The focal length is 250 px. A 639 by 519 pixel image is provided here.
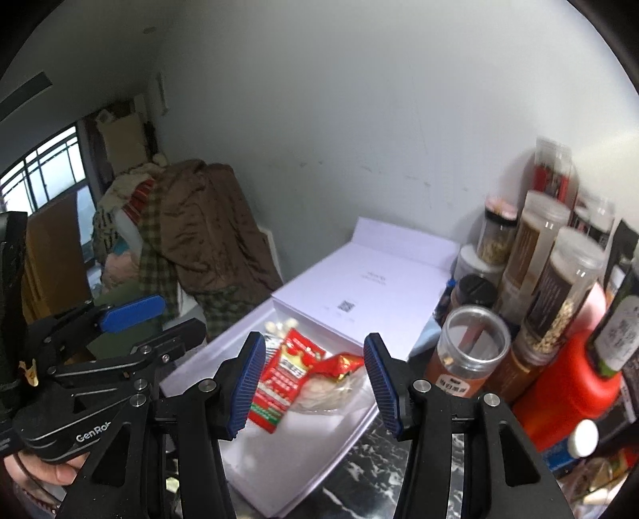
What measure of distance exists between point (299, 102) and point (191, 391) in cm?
62.1

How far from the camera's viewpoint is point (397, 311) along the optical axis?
32.6 centimetres

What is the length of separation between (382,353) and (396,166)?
0.410 meters

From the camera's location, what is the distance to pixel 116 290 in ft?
2.533

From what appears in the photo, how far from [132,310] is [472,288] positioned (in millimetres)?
367

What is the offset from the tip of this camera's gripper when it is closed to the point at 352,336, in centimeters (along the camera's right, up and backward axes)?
(4.5, -4.3, -16.9)

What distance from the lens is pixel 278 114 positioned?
56.6 centimetres

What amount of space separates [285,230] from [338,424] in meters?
0.663

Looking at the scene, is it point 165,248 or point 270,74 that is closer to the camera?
point 270,74

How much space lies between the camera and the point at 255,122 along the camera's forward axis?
650mm

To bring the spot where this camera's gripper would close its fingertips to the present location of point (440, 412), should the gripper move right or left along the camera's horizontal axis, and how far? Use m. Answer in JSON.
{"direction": "right", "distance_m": 0.038}

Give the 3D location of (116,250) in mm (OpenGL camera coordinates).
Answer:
(-1365, 151, -1276)

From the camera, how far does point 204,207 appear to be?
2.359 feet

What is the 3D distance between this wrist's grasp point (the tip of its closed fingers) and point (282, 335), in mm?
203

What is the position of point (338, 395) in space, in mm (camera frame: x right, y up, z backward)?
(26, -139, -253)

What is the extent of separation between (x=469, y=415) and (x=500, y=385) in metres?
0.257

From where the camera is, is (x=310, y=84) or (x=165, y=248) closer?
(x=310, y=84)

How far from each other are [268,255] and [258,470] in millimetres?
741

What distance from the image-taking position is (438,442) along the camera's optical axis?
0.161ft

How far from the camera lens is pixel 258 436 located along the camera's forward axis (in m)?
0.250

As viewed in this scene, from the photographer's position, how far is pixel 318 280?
1.323 ft

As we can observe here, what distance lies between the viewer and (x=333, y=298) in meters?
0.362

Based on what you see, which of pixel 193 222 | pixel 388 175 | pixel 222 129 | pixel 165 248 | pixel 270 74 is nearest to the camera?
pixel 388 175

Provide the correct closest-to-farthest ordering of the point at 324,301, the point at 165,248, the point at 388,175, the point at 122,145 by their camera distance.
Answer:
the point at 324,301
the point at 388,175
the point at 165,248
the point at 122,145

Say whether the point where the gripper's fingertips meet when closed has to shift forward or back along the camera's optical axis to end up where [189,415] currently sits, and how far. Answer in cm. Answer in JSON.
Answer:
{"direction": "back", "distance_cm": 7.0}

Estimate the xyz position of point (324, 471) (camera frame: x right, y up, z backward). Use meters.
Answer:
(0.008, -0.189, -0.178)

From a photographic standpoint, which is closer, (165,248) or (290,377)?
(290,377)
